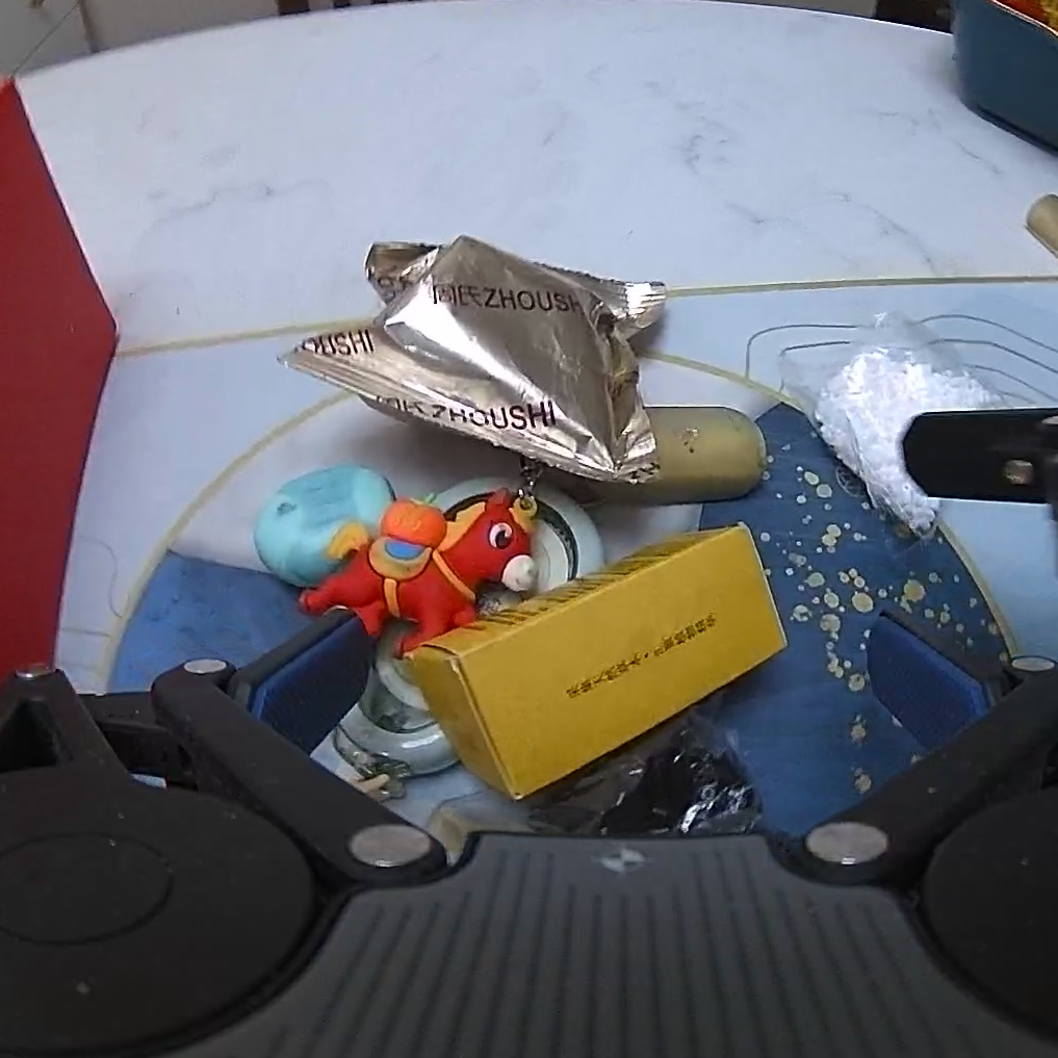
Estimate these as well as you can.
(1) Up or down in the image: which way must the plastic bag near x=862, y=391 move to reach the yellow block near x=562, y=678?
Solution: down
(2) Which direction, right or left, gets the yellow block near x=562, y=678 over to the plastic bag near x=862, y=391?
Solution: right
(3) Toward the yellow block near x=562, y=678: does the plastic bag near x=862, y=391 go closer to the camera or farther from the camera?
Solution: closer
